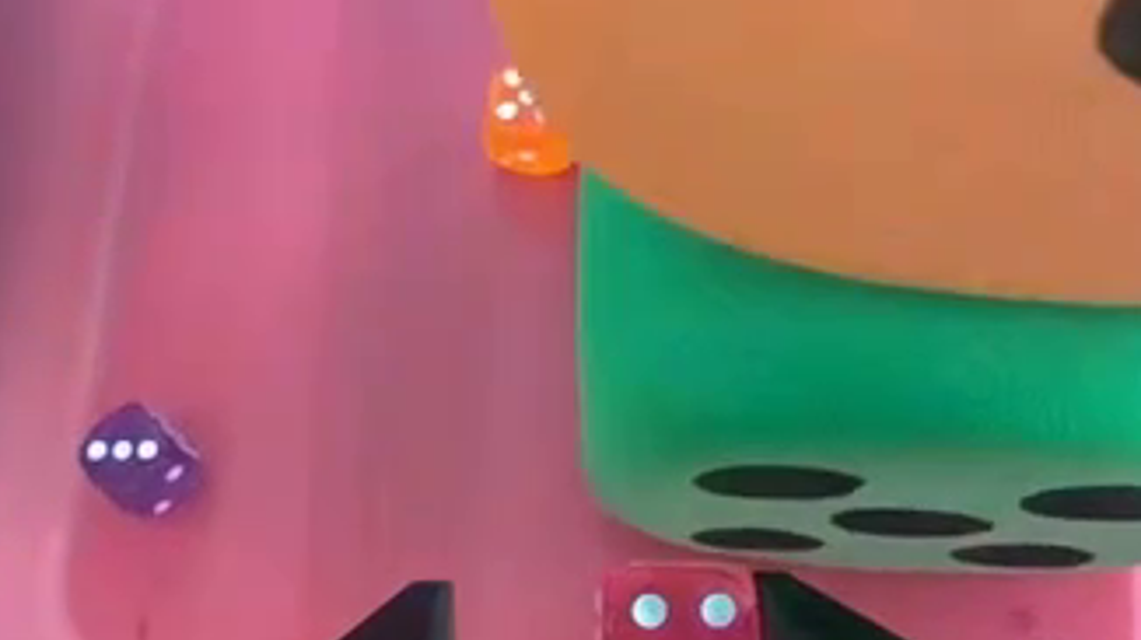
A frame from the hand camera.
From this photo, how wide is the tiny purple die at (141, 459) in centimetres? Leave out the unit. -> 1.8
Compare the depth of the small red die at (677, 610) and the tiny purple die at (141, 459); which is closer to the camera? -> small red die
